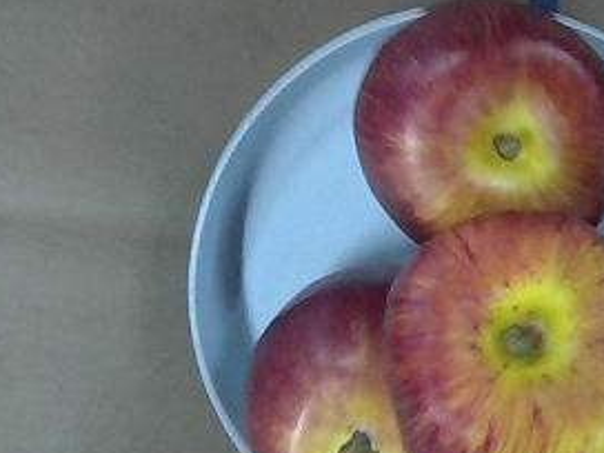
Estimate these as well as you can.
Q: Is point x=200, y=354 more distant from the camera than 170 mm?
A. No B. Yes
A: B
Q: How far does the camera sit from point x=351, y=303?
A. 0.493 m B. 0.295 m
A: B
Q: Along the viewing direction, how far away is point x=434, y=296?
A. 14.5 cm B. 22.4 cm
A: B
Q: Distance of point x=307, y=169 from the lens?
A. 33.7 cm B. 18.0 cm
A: A
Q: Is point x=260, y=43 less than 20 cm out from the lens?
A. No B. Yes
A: A
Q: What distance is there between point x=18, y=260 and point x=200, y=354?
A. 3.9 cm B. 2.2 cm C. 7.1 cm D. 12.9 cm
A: C
